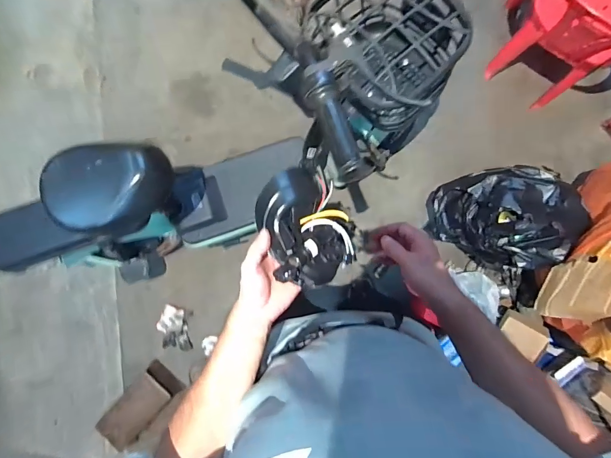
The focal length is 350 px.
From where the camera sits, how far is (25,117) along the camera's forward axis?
185.3 cm

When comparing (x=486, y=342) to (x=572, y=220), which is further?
(x=572, y=220)

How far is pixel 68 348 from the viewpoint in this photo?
1.697 m

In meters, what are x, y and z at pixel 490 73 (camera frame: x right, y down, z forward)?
(0.776, -0.651, 1.491)

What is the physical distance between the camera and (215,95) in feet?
5.070

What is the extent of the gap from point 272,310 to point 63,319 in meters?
1.655

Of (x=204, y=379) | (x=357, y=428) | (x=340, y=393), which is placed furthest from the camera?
(x=204, y=379)

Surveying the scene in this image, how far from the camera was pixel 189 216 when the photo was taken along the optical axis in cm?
122.9

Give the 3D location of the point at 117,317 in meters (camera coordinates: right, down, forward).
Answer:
(-0.833, 0.391, 1.571)

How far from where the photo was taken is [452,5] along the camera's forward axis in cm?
76.2

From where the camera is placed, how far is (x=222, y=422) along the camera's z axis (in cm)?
43.4

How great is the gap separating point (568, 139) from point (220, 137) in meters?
1.521

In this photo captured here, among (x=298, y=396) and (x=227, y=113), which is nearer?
(x=298, y=396)

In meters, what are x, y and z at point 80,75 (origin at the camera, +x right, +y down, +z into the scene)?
(-1.081, -0.735, 1.704)

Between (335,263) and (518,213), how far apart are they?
81.2 cm

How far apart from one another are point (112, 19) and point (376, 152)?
1348mm

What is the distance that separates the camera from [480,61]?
150.0 centimetres

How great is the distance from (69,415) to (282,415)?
1900 millimetres

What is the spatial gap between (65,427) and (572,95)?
2.723 metres

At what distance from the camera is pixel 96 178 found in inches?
33.01

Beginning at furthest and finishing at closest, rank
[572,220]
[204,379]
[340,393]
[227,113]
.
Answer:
[227,113]
[572,220]
[204,379]
[340,393]

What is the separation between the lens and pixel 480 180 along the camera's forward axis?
1.134 metres

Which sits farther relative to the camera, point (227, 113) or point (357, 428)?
point (227, 113)
